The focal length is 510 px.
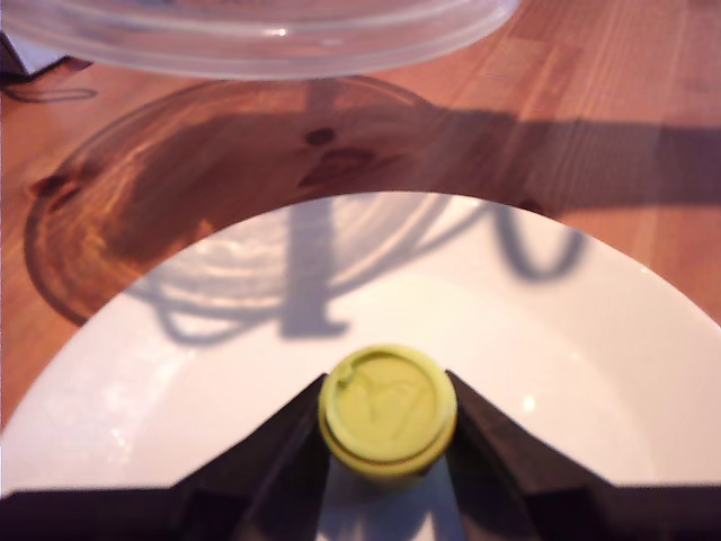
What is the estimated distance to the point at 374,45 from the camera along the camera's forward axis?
0.129m

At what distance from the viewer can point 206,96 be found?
0.292 meters

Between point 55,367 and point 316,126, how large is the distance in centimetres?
16.9

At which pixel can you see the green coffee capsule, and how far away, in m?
[389,411], 0.108 m

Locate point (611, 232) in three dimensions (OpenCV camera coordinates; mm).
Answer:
(93, -19, 199)

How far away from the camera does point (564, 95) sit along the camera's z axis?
268 millimetres

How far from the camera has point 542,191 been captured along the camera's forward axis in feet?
0.717

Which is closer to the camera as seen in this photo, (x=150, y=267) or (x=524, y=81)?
(x=150, y=267)

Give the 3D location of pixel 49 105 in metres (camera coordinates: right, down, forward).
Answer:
(-0.188, -0.102, 0.297)

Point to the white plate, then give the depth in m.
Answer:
(596, 338), 0.154 m

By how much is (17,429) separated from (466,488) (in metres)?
0.117

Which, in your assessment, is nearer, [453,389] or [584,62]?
[453,389]

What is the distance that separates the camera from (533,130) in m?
0.249

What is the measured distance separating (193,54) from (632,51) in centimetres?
27.0

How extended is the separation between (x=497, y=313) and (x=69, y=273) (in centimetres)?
16.7

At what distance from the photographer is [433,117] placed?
262 millimetres

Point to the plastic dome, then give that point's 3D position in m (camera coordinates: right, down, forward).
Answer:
(258, 38), at (-0.027, -0.057, 0.120)

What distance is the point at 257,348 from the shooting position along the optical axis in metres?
0.163

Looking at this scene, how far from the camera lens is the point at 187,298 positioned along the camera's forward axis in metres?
0.168
